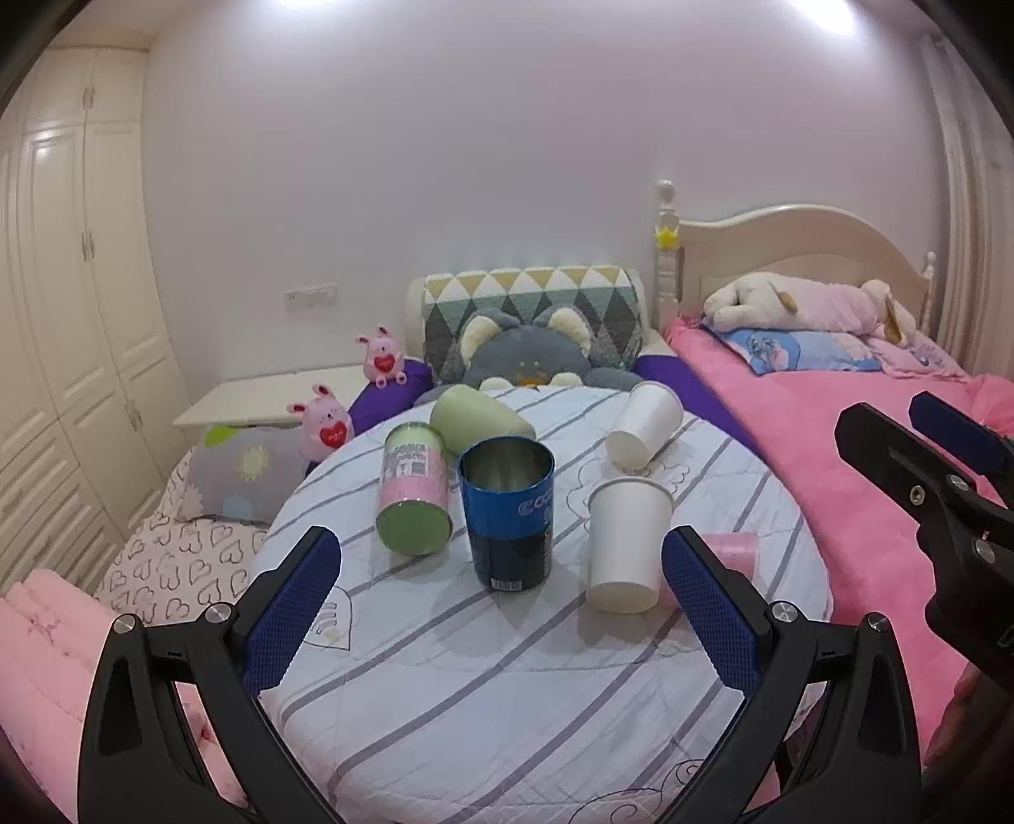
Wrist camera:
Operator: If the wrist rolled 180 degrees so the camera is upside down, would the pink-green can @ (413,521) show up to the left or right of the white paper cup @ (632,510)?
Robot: right
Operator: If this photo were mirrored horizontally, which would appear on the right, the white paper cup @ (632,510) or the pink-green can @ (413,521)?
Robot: the pink-green can
